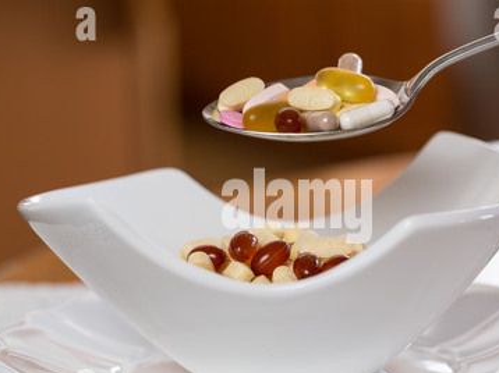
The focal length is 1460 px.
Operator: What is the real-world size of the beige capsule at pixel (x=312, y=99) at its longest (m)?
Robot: 0.018 m
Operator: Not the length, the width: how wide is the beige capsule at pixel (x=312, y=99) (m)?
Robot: 0.008 m
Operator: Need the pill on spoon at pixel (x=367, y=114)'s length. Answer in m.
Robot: 0.019 m
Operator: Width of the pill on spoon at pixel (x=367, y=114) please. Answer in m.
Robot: 0.007 m
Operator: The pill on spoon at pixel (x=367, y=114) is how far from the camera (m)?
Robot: 0.510 m
